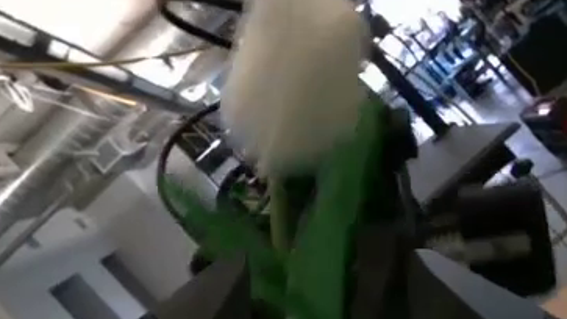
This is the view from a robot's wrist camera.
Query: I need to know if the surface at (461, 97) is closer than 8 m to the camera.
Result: yes
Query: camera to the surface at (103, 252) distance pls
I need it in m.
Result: 5.38
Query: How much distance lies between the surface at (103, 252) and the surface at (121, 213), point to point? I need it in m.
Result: 0.45
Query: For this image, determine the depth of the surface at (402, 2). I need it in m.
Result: 5.22
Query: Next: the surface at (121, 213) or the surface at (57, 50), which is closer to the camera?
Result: surface at (57, 50)
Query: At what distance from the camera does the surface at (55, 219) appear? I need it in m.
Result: 5.34
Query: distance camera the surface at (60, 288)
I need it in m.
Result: 5.17
